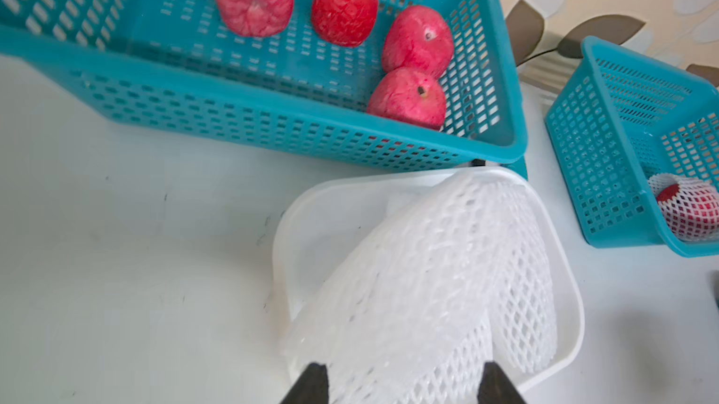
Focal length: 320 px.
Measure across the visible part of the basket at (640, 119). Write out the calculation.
Real size ≈ 25.1 cm
Edges: (584, 40), (703, 255)
Size in the image = √((703 - 584)² + (255 - 40)²) = 246 px
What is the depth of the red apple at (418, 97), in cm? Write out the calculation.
Real size ≈ 6.3 cm
Edges: (377, 87), (446, 104)
Size in the image = √((446 - 377)² + (104 - 87)²) = 71 px
Distance = focal length × real size / size in the image = 320 × 6.3 / 71 = 28.4 cm
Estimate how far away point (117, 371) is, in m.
0.19
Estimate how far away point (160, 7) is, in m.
0.28
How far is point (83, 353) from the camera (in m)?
0.18
